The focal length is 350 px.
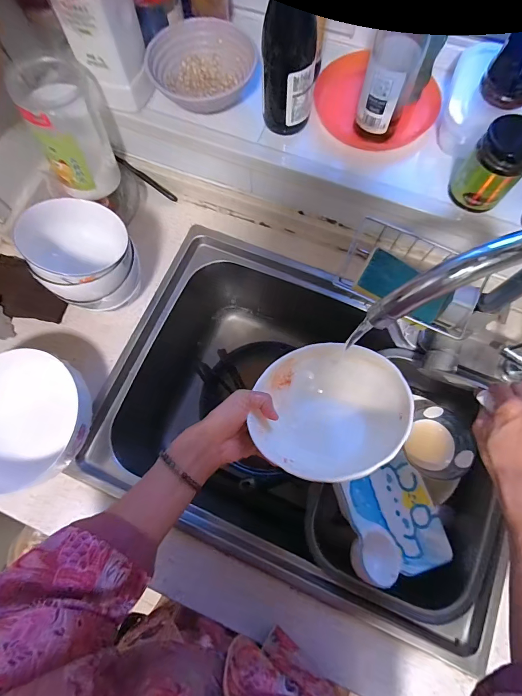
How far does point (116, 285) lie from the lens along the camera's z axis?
0.486m

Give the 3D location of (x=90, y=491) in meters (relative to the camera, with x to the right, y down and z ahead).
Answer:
(-0.248, 0.209, 0.514)

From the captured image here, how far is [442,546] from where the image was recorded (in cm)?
50.2

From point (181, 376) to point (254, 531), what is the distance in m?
0.334

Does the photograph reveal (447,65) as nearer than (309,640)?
No

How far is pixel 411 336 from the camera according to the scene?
0.565 meters

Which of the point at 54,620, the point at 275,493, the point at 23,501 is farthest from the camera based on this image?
the point at 275,493

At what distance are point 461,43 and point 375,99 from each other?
0.691ft

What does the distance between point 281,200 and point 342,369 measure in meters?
0.315

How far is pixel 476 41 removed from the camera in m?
0.520

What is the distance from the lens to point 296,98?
47.5cm

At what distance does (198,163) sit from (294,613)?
686mm

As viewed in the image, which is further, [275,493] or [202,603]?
[275,493]

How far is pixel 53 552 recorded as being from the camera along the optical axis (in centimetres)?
32.1

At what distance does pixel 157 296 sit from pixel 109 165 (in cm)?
22.4

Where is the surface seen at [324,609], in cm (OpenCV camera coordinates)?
(8.4, 34.6, 46.9)

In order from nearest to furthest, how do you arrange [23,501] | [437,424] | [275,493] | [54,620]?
[54,620] → [23,501] → [437,424] → [275,493]

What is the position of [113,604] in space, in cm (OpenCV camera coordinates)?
(-13.4, 23.2, 32.1)

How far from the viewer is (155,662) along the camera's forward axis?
28.3 centimetres

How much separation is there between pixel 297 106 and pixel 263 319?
0.387 metres

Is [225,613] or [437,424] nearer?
[225,613]

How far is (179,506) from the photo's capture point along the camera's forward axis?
14.73 inches

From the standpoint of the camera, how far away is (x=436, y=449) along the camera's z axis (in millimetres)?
553
